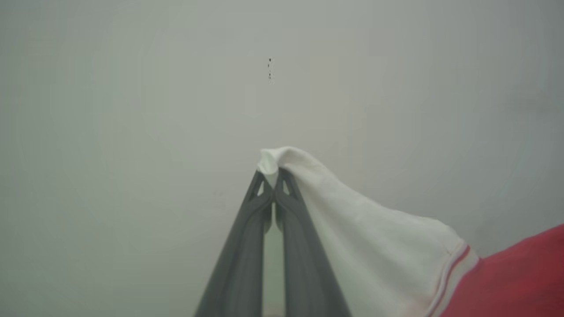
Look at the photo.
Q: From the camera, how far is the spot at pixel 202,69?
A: Looks like 0.458 metres.
